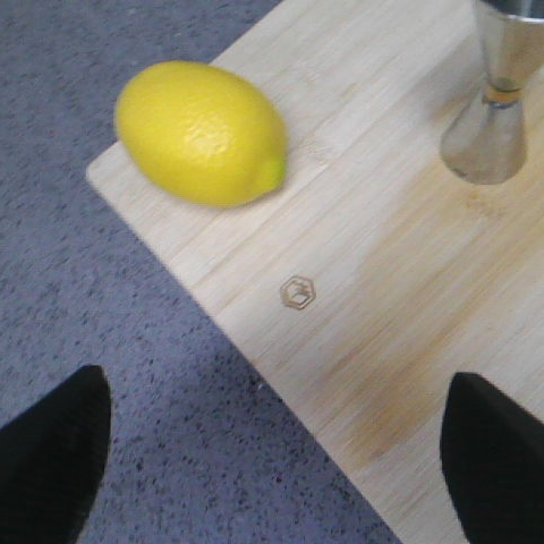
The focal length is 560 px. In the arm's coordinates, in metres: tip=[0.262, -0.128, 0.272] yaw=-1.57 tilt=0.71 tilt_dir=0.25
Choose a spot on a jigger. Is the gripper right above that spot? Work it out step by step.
Jigger: pixel (520, 31)
Where the gripper would land: (333, 425)
Gap right in the picture: about 0.067 m
Gap up in the picture: about 0.116 m
Picture right, in the arm's axes = (cos(yaw), sin(yaw)) = (cos(-1.57), sin(-1.57)) = (0.001, -1.000)
Picture up, in the arm's axes = (-sin(yaw), cos(yaw)) = (1.000, 0.001)
Move = gap right * picture right + gap up * picture up = 0.067 * (0.001, -1.000) + 0.116 * (1.000, 0.001) = (0.116, -0.067) m
Target = tip + move = (0.262, -0.128) + (0.116, -0.067) = (0.378, -0.195) m
Length of the move = sqrt(0.116^2 + (-0.067)^2) = 0.134 m
Lined up (within 0.02 m)? 0.134 >= 0.02, so no
